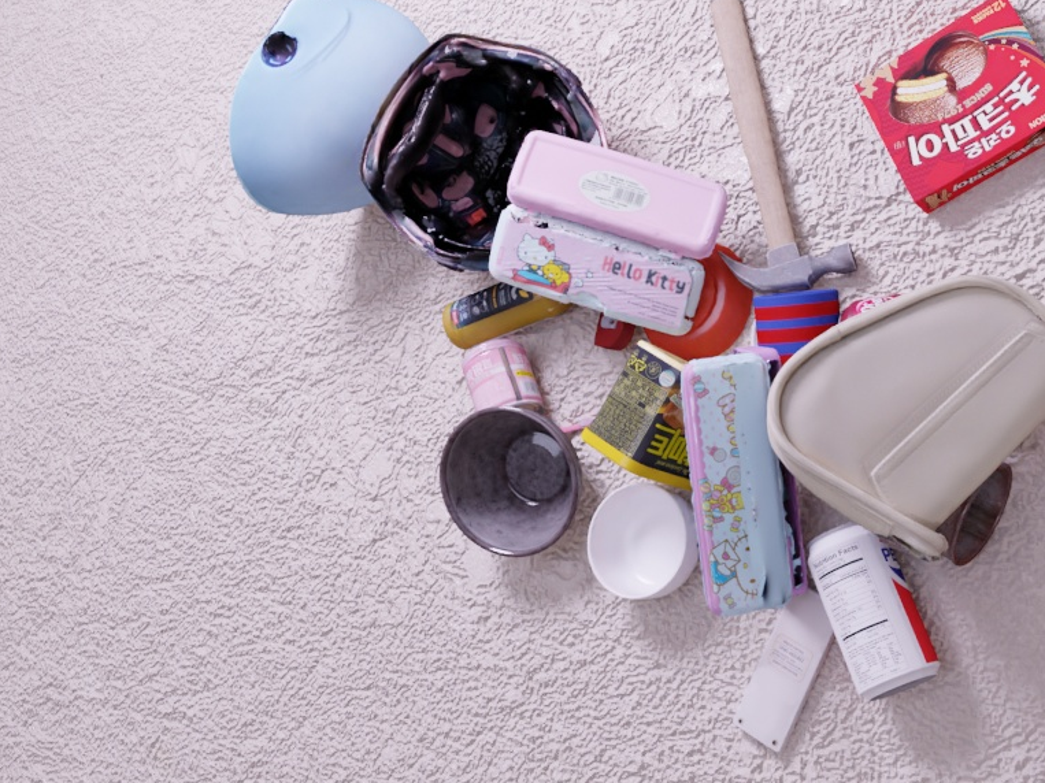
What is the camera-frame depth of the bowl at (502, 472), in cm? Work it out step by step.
Edges: (509, 406), (509, 556)
Actual size across the view: about 14.5 cm
Apparent size = 556 - 406 = 150 px
Focal length: about 1260 px
Depth = focal length * actual size / apparent size = 1260 * 14.5 / 150 = 121.8 cm
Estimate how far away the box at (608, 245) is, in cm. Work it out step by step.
Edges: (506, 192), (713, 255)
Actual size across the view: about 19.9 cm
Apparent size = sqrt((713 - 506)^2 + (255 - 192)^2) = 216 px
Depth = focal length * actual size / apparent size = 1260 * 19.9 / 216 = 116.1 cm
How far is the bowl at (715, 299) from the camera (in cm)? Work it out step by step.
Edges: (732, 252), (658, 347)
Actual size across the view: about 11.5 cm
Apparent size = sqrt((732 - 658)^2 + (347 - 252)^2) = 120 px
Depth = focal length * actual size / apparent size = 1260 * 11.5 / 120 = 120.8 cm
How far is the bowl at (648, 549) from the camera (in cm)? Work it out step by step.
Edges: (642, 482), (642, 600)
Actual size across the view: about 10.8 cm
Apparent size = 600 - 482 = 118 px
Depth = focal length * actual size / apparent size = 1260 * 10.8 / 118 = 115.3 cm
